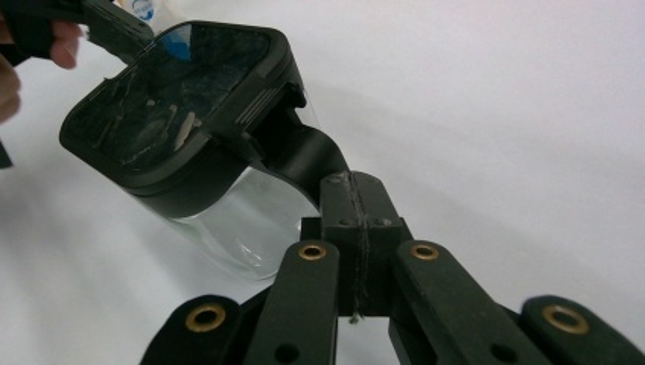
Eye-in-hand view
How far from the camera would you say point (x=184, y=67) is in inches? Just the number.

4.9

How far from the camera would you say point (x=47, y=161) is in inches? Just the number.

10.5

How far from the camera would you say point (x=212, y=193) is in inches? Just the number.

4.0

